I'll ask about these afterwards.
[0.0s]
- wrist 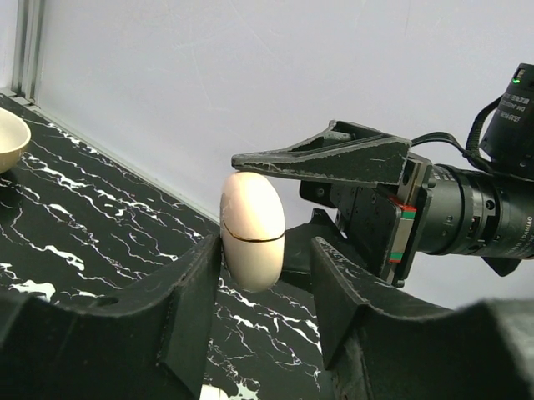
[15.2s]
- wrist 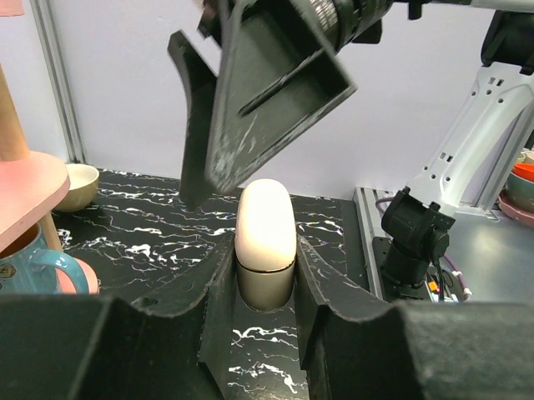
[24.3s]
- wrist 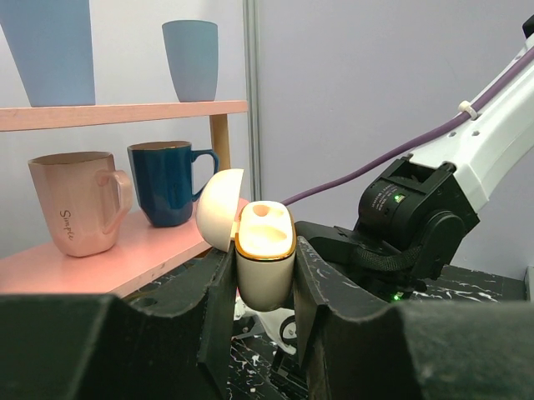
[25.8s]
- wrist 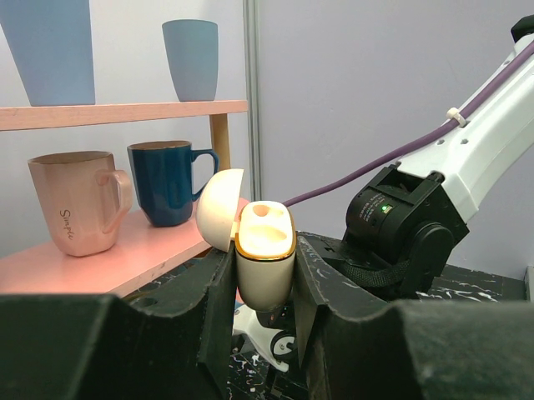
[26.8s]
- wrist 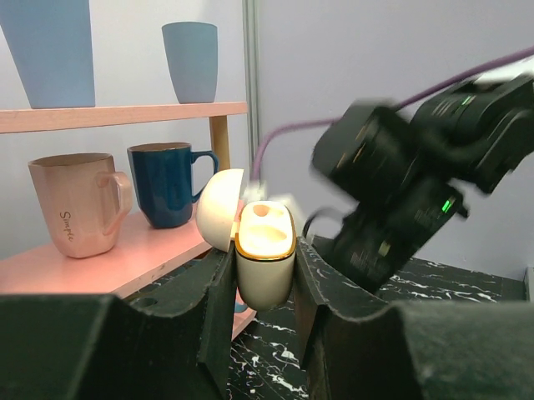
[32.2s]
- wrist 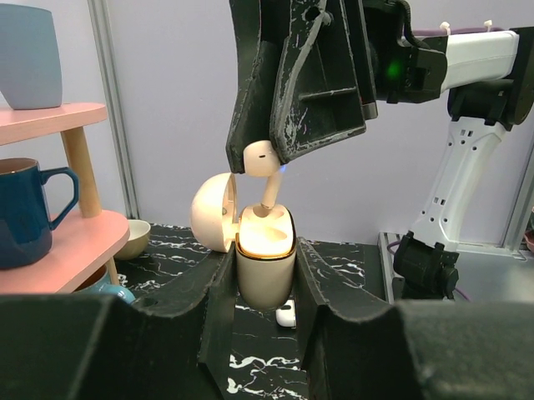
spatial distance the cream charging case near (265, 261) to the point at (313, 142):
6.7 cm
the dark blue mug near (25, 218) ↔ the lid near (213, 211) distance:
34.4 cm
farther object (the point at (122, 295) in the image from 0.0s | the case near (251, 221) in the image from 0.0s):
The case near (251, 221) in the image from 0.0s
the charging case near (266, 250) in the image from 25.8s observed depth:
11.2 cm
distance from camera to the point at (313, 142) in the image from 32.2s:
15.2 cm
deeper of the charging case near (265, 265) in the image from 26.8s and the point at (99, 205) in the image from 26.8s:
The point at (99, 205) in the image from 26.8s
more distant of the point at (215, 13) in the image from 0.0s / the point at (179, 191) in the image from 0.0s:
The point at (179, 191) in the image from 0.0s
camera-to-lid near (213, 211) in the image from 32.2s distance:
11.2 cm
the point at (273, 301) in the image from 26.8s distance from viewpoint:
11.8 cm
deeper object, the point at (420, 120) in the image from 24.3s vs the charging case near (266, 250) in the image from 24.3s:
The point at (420, 120) in the image from 24.3s
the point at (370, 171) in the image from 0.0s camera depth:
14.8 cm
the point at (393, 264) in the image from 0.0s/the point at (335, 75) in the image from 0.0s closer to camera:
The point at (393, 264) in the image from 0.0s
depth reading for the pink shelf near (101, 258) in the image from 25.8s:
36.4 cm
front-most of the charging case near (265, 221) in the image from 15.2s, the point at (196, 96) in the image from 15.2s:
The charging case near (265, 221) in the image from 15.2s
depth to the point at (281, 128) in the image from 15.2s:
15.2 cm
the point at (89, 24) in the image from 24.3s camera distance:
33.9 cm
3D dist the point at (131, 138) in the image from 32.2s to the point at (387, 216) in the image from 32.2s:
73.3 cm
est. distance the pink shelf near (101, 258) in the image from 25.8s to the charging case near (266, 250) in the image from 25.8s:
31.8 cm
